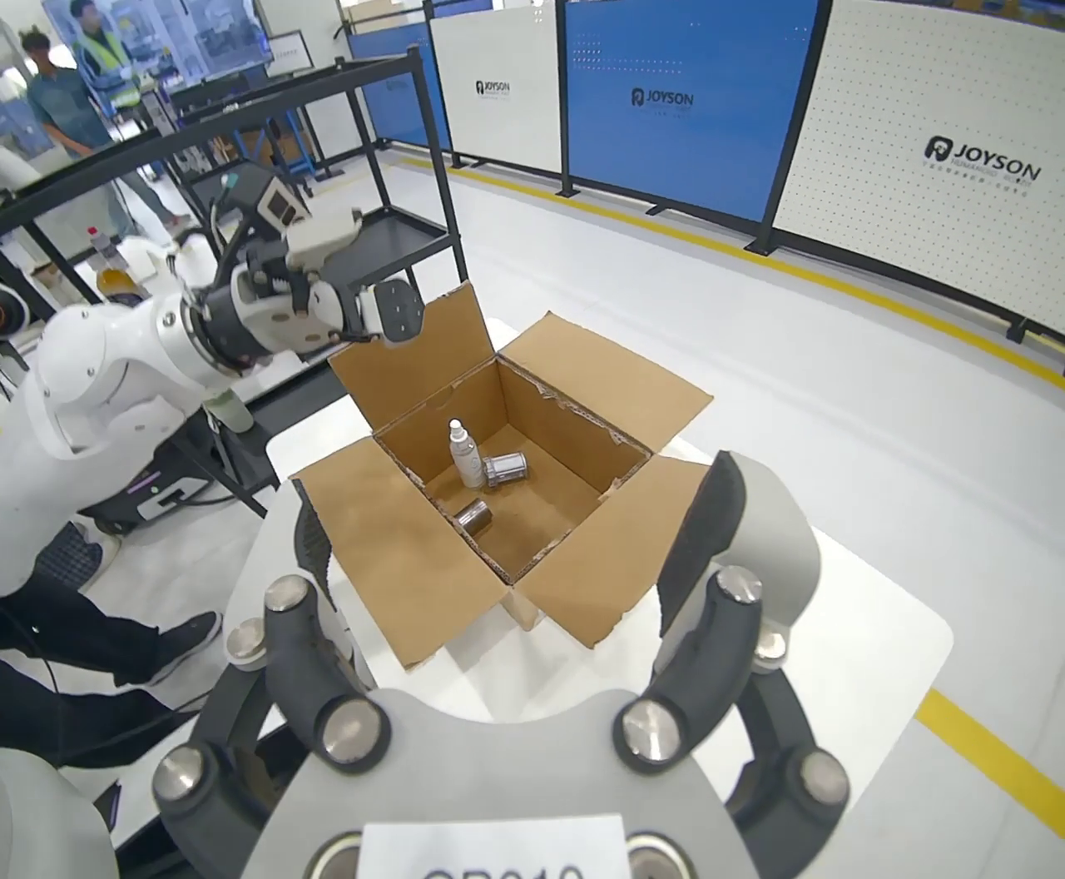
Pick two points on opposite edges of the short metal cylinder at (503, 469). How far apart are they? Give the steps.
True span ≈ 6.6 cm
Opposite edges: (485, 473), (526, 465)
Apparent span = √((526 − 485)² + (473 − 465)²) = 42 px
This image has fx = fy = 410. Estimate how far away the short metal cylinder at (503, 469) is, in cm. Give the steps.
Distance from the camera = focal length × true span / apparent span = 410 × 6.6 / 42 = 64.4 cm
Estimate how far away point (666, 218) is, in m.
2.540
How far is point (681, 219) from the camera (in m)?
2.490
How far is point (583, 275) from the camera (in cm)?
220.1
